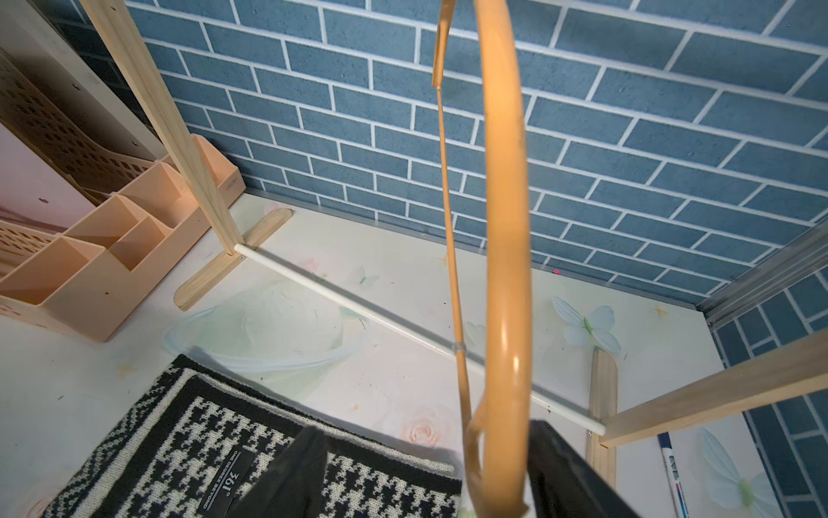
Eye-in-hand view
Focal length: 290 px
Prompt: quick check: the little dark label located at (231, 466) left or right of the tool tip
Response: left

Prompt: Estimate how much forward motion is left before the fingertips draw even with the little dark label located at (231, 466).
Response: 12.2 centimetres

